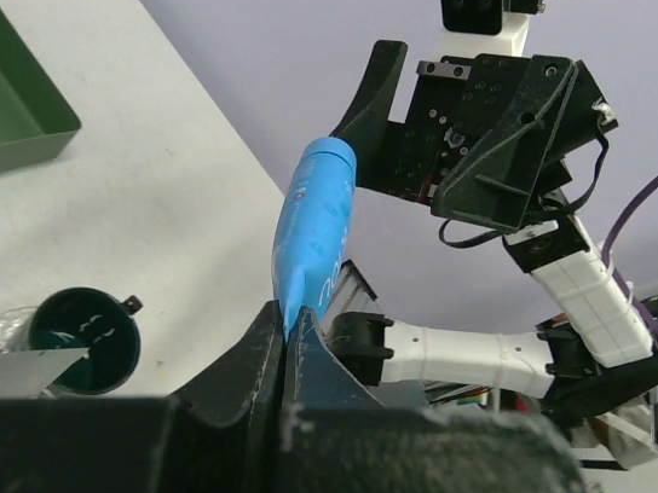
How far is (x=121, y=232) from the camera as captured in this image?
0.54 m

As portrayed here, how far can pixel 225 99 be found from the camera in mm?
844

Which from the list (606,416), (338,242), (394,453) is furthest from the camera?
(606,416)

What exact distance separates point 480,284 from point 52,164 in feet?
2.23

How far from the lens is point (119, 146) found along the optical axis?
0.60 m

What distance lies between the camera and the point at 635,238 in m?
0.73

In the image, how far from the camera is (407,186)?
323mm

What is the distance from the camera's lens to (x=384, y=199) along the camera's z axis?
2.747ft

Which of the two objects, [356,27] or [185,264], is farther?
[356,27]

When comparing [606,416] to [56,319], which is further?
[606,416]

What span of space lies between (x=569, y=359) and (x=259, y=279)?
407 mm

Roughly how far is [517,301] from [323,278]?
766 mm

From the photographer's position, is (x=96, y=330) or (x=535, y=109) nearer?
(x=535, y=109)

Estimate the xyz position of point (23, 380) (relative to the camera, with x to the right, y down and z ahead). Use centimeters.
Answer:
(-17.1, 7.5, 25.4)

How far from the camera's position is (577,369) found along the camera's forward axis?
52.6 centimetres

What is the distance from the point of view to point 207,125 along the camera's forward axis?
30.22 inches

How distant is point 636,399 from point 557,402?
0.272 ft

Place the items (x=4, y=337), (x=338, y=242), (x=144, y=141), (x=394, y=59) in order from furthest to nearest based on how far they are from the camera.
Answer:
(x=144, y=141), (x=4, y=337), (x=394, y=59), (x=338, y=242)

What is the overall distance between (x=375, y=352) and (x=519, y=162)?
321 mm

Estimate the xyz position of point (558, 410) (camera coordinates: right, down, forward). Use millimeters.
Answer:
(262, 188, 548)

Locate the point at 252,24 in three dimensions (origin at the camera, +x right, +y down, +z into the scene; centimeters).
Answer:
(-12.6, -36.1, 77.6)

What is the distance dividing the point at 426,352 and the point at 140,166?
429 millimetres

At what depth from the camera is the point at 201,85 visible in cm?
84.2
